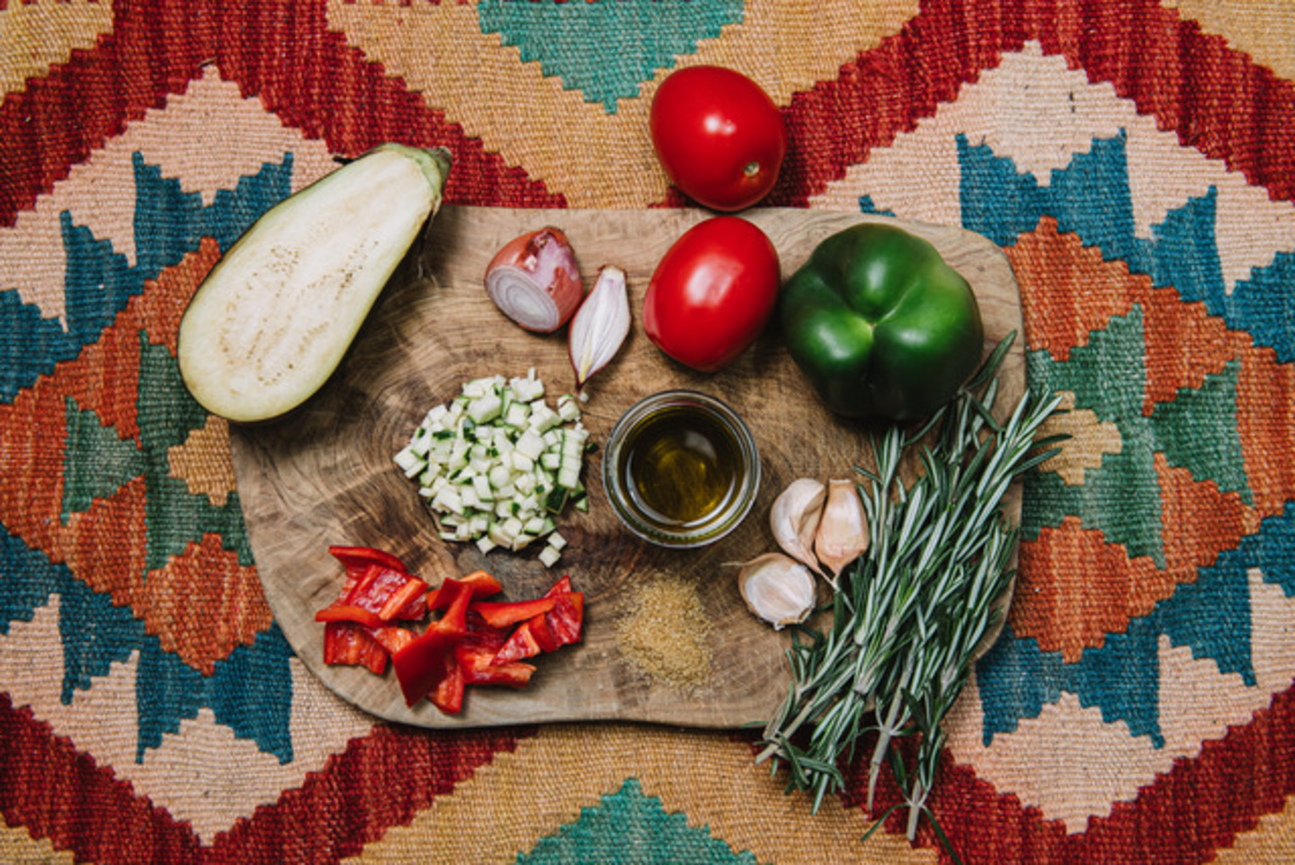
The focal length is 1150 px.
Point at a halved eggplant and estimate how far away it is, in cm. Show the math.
Position in the image: (305, 282)
Edge pixels: (199, 400), (424, 149)
Size in the image = √((424 − 199)² + (400 − 149)²) = 337 px
Actual size ≈ 14.3 cm
Distance = focal length × actual size ÷ size in the image = 1150 × 14.3 ÷ 337 = 48.8 cm
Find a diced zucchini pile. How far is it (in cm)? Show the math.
Position in the image: (502, 464)
Edge pixels: (406, 445), (582, 484)
Size in the image = √((582 − 406)² + (484 − 445)²) = 180 px
Actual size ≈ 8.0 cm
Distance = focal length × actual size ÷ size in the image = 1150 × 8.0 ÷ 180 = 51.1 cm
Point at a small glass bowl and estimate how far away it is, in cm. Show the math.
Position in the image: (641, 497)
Edge pixels: (603, 454), (759, 485)
Size in the image = √((759 − 603)² + (485 − 454)²) = 159 px
Actual size ≈ 6.9 cm
Distance = focal length × actual size ÷ size in the image = 1150 × 6.9 ÷ 159 = 49.9 cm
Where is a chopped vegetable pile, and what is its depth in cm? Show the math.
Position in the image: (450, 635)
Edge pixels: (315, 617), (579, 640)
Size in the image = √((579 − 315)² + (640 − 617)²) = 265 px
Actual size ≈ 11.6 cm
Distance = focal length × actual size ÷ size in the image = 1150 × 11.6 ÷ 265 = 50.3 cm
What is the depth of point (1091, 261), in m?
0.55
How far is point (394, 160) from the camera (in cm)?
49.3
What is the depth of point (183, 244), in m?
0.55
